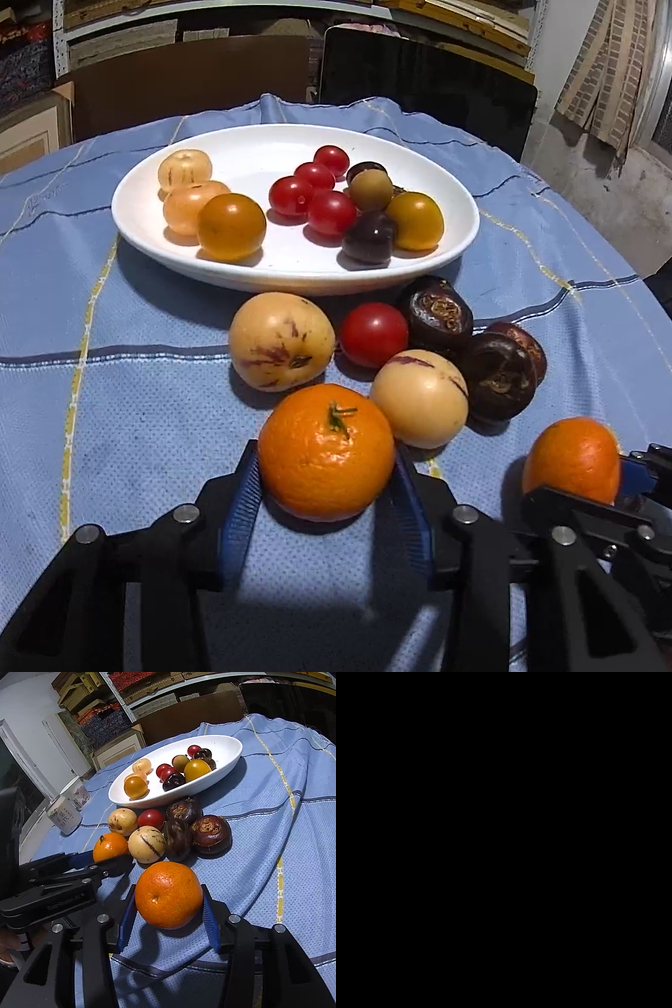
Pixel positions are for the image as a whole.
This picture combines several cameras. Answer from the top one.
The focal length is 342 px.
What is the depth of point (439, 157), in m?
0.36
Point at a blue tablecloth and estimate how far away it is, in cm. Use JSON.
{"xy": [108, 444], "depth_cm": 12.1}
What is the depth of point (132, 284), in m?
0.17
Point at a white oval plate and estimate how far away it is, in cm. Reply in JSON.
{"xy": [241, 151], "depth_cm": 26.6}
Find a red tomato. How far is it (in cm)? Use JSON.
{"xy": [374, 334], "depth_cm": 14.1}
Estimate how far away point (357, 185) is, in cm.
18.5
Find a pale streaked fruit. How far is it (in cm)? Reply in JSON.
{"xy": [420, 397], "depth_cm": 11.6}
